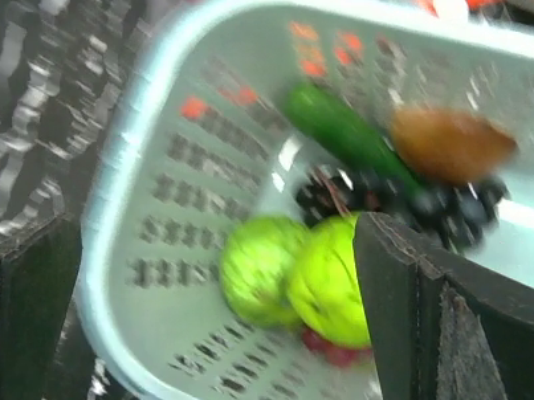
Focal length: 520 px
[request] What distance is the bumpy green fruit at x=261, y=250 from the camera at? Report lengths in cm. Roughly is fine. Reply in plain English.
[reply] Roughly 32 centimetres.
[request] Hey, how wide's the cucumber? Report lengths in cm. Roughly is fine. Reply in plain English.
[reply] 3 centimetres or so.
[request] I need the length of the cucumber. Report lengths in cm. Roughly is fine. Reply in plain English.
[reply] Looks like 10 centimetres.
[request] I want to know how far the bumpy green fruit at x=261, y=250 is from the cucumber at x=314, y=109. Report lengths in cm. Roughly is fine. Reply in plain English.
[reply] That's roughly 9 centimetres.
